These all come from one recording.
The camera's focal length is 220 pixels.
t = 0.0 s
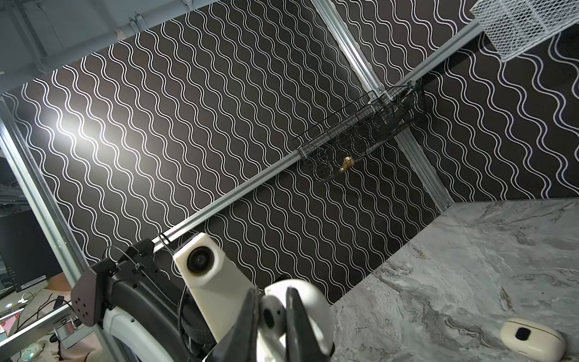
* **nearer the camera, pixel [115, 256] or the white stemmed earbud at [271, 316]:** white stemmed earbud at [271, 316]
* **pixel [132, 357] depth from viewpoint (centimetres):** 51.8
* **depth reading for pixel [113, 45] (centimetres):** 61.0
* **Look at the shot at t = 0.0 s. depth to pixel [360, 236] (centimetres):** 72.7
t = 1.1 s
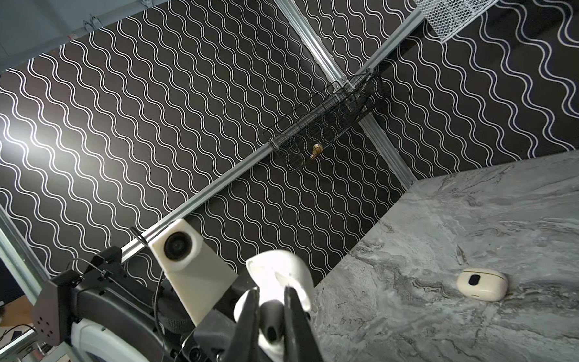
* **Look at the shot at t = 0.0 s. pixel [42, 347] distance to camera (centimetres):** 61.1
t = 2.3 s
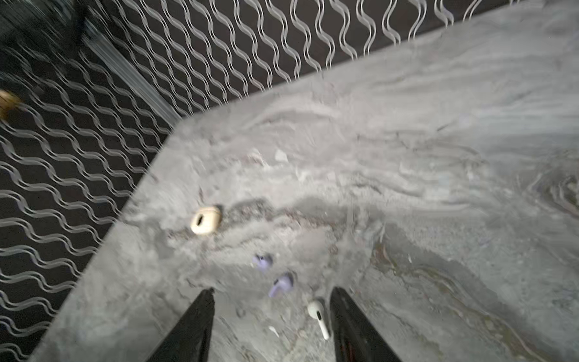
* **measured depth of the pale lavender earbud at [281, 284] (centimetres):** 25.4
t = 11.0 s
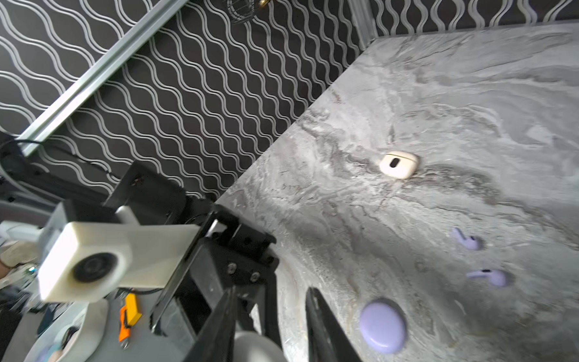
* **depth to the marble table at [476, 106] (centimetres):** 38.9
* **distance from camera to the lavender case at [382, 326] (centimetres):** 26.6
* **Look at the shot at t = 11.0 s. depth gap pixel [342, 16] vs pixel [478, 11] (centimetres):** 17.5
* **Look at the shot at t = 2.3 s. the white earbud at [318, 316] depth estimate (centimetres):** 22.8
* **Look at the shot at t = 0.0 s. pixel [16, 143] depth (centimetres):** 51.1
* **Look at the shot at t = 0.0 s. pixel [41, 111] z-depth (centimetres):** 54.6
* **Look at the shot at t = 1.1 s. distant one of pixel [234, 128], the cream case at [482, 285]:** pixel [234, 128]
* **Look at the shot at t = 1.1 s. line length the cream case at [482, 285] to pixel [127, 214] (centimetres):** 74.4
